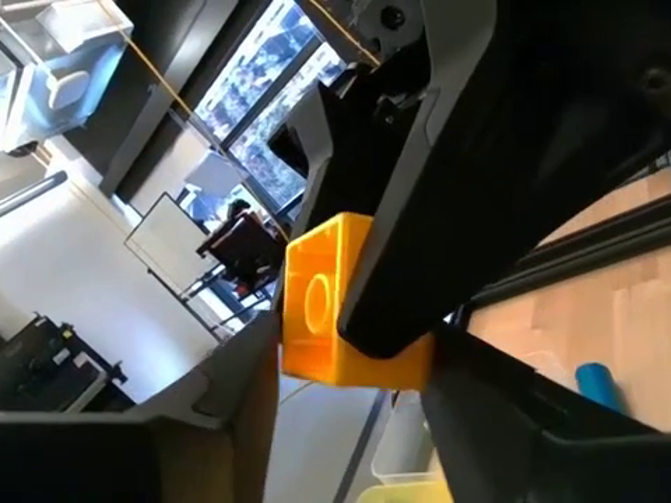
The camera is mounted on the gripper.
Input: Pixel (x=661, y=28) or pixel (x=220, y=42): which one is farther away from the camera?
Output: Pixel (x=220, y=42).
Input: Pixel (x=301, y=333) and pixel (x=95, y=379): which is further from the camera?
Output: Pixel (x=95, y=379).
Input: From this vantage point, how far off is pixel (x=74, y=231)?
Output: 4.1 m.
